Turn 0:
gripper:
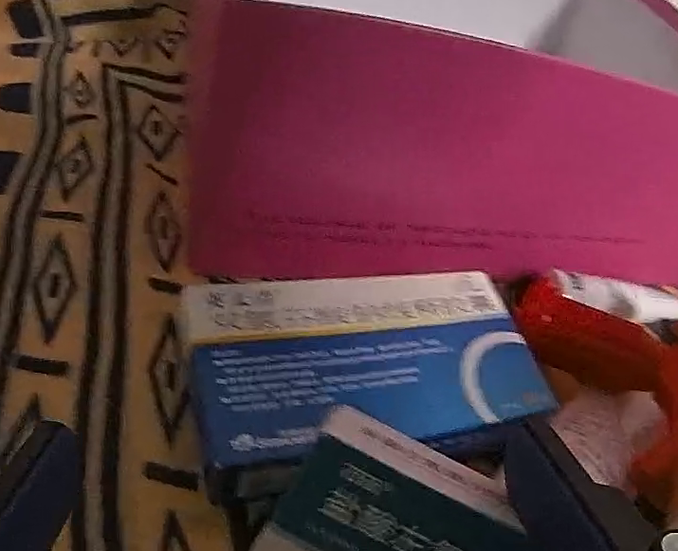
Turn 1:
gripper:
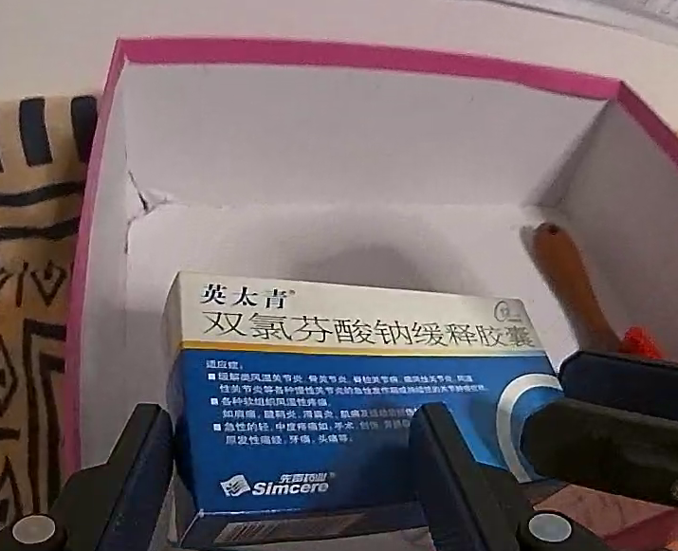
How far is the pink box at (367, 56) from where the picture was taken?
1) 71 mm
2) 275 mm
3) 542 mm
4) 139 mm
2) 275 mm
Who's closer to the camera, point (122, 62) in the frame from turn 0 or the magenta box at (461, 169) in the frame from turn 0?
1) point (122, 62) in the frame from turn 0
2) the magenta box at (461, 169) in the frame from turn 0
2) the magenta box at (461, 169) in the frame from turn 0
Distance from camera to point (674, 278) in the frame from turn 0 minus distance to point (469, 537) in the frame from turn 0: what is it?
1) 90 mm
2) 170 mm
2) 170 mm
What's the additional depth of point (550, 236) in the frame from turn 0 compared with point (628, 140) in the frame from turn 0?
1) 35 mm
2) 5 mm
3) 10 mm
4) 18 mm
1) 35 mm
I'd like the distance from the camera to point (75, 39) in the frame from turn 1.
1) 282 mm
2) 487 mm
1) 282 mm
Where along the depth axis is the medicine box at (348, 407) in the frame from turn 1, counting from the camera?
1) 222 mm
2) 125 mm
2) 125 mm
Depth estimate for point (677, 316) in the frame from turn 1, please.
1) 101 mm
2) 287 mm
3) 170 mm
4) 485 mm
2) 287 mm
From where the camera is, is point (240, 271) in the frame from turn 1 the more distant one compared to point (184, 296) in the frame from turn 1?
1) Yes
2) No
1) Yes
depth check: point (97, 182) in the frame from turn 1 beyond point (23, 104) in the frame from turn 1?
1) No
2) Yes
1) No
